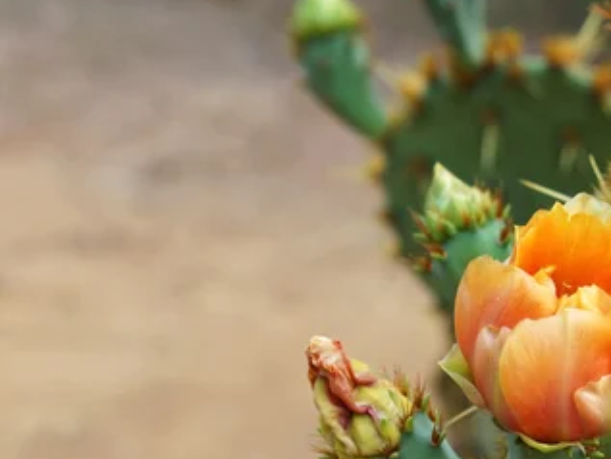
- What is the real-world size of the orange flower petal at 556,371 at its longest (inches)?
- About 1.5 in, I think.
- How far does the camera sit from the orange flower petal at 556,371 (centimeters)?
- It's about 52.2 cm away.
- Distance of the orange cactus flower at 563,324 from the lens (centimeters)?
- It's 51.6 cm away.
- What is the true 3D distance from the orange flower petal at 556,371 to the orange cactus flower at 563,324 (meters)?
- Somewhere around 0.014 m.
